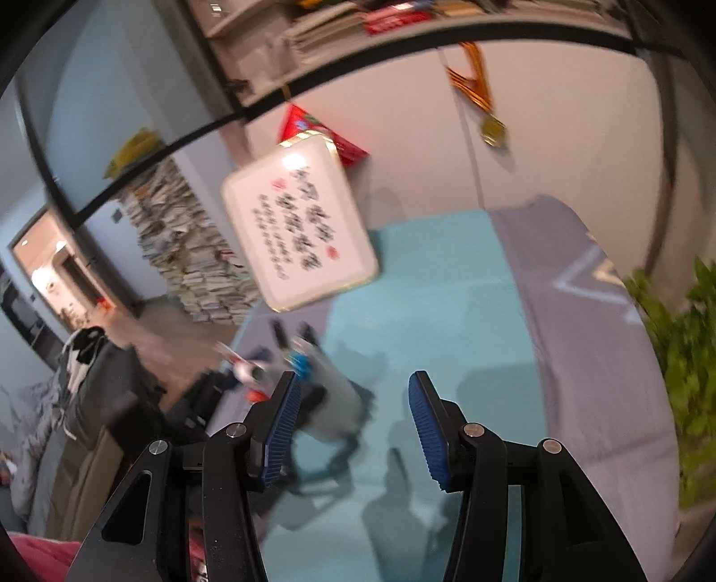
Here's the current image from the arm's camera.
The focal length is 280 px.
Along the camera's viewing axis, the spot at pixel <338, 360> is 328mm out.
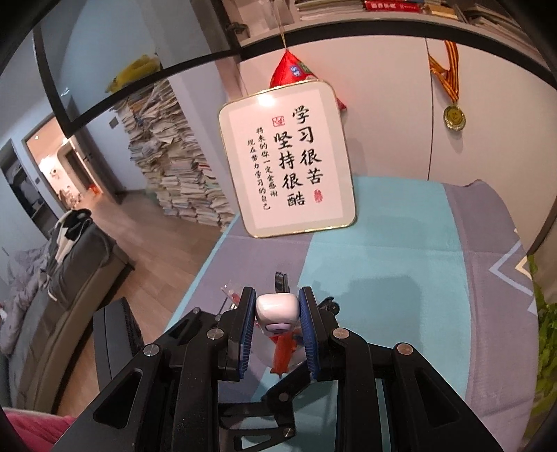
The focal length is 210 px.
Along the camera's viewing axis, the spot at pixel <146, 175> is 1310mm out.
